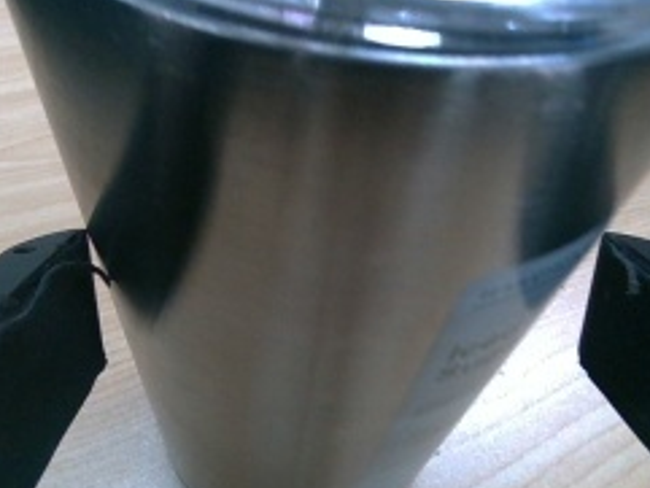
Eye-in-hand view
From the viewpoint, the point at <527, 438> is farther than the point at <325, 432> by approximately 91 millimeters.
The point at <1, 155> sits 250 millimeters from the camera.
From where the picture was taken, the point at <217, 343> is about 86 millimeters away.
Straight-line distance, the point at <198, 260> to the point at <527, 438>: 159 millimeters.
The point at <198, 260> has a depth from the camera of 73 millimeters.
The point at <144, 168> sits 66 millimeters from the camera.
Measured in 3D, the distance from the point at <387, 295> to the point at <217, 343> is 28 millimeters.
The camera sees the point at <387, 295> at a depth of 73 millimeters.
